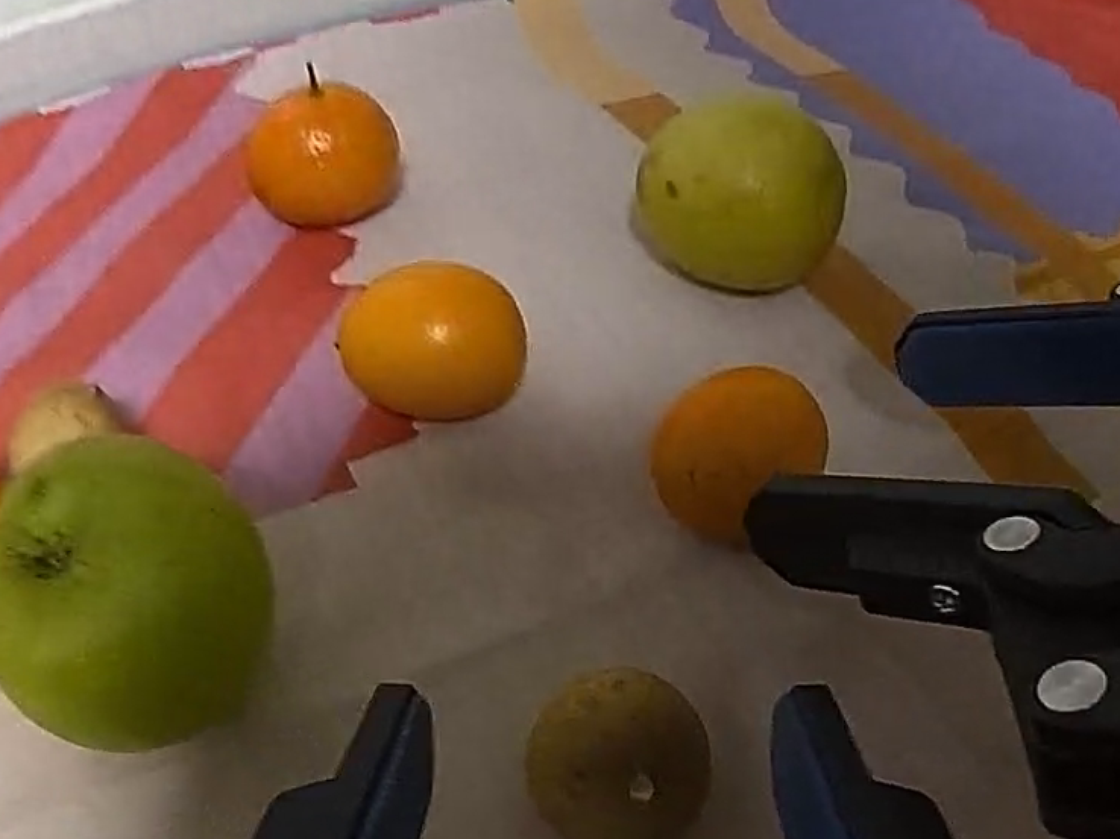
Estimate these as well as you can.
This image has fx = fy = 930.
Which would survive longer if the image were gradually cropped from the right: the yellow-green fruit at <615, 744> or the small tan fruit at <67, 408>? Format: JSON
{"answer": "the small tan fruit"}

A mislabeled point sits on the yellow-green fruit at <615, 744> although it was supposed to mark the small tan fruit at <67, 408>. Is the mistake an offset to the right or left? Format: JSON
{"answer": "right"}

